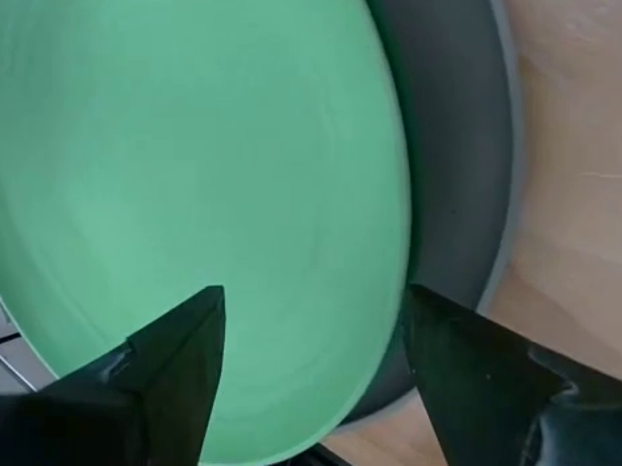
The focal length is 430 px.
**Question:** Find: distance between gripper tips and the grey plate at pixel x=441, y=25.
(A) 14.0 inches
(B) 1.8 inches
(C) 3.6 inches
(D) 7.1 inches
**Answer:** C

